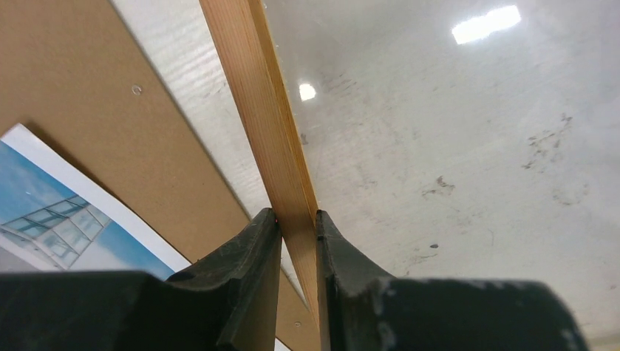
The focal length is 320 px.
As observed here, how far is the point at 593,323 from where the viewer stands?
0.276 m

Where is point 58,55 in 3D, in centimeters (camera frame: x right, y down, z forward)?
(-12.6, -6.0, 15.8)

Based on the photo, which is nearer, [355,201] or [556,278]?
[355,201]

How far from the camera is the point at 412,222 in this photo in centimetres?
21.9

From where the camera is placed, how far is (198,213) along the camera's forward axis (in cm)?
20.3

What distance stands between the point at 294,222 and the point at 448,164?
0.119 meters

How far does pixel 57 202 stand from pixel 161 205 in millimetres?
61

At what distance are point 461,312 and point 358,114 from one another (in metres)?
0.160

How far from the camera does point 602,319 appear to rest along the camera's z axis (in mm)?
274

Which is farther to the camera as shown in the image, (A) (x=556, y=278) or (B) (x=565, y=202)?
(A) (x=556, y=278)

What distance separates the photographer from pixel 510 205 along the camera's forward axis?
21.6 centimetres

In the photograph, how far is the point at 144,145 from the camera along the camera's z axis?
0.595 feet

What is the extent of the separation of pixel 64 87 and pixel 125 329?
18.5 cm

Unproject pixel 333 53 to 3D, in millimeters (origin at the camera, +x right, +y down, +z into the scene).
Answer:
(12, -64, 168)

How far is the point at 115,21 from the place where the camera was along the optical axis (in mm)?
154

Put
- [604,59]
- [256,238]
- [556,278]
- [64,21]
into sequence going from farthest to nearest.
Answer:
1. [556,278]
2. [604,59]
3. [64,21]
4. [256,238]

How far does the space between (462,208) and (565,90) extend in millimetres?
90

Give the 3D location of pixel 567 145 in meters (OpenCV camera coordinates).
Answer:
(0.160, -0.019, 0.198)

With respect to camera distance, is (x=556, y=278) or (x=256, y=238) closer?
(x=256, y=238)

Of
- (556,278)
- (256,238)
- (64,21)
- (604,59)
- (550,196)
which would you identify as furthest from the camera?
(556,278)

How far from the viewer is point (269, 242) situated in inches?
3.93

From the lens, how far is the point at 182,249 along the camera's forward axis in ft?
0.706

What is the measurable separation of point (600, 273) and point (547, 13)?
0.689 ft
